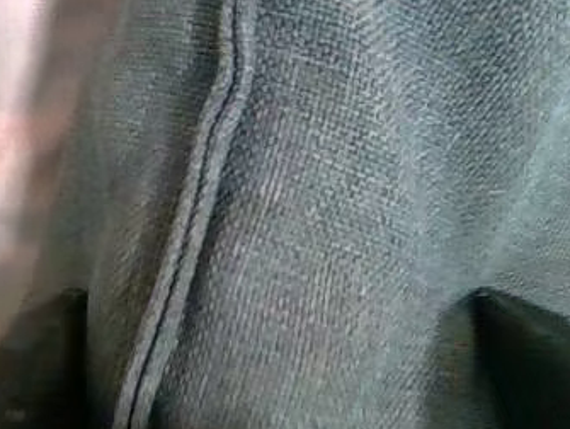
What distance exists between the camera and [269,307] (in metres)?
0.076

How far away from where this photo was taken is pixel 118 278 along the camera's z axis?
0.079 metres

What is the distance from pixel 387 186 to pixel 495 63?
22mm

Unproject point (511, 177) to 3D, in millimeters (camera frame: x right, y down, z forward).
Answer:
(31, -5, 99)

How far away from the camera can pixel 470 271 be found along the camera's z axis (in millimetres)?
103

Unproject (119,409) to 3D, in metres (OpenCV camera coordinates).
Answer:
(-0.019, 0.023, 0.078)

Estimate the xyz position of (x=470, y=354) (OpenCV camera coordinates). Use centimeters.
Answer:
(2.7, 2.1, 10.4)

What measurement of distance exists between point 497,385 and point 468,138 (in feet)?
0.122

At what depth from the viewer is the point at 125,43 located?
0.084 metres

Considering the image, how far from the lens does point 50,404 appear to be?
0.076 m

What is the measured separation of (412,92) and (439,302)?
30mm

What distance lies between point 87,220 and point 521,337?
0.061 meters

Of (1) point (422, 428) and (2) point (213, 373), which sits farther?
(1) point (422, 428)

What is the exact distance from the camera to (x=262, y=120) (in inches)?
2.95

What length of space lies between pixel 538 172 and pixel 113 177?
6.1 centimetres

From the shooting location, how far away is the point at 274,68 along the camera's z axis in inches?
2.97

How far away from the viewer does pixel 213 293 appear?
75 millimetres

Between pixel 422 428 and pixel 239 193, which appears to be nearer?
pixel 239 193

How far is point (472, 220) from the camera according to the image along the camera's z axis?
0.098 metres

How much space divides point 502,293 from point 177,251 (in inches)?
2.07
